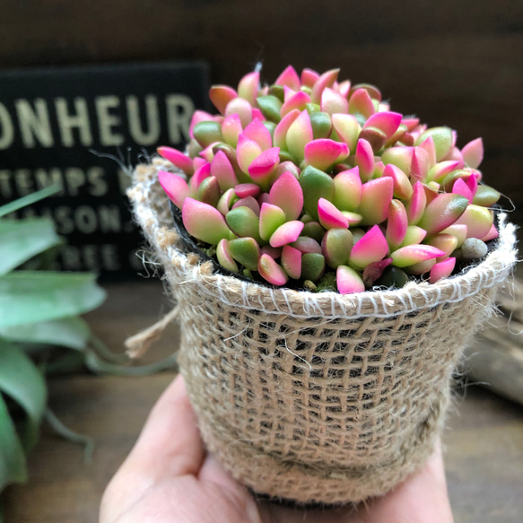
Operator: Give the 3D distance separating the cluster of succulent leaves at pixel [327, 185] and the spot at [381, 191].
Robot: Approx. 1.4 cm
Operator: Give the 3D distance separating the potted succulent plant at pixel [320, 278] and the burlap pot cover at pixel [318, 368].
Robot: Approx. 2.7 cm
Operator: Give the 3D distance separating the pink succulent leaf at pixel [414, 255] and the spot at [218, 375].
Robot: Approx. 7.5 cm
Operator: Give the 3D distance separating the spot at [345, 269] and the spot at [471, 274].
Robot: Approx. 3.4 cm
